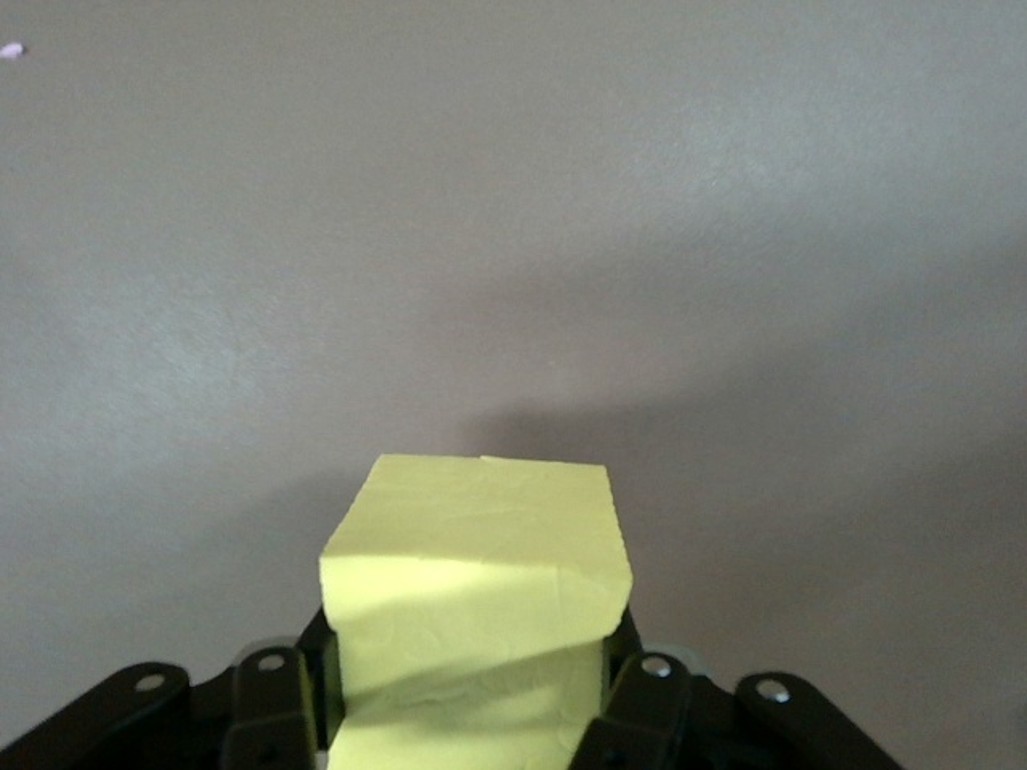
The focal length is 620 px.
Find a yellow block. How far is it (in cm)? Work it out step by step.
Pixel: (475, 576)
Edges: (326, 612), (621, 612)
Apparent size = 621 − 326 = 295 px
True size ≈ 6.0 cm
Depth = focal length × true size ÷ apparent size = 620 × 6.0 ÷ 295 = 12.6 cm
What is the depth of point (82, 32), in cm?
21.8
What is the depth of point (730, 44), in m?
0.24
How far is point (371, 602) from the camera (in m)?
0.12
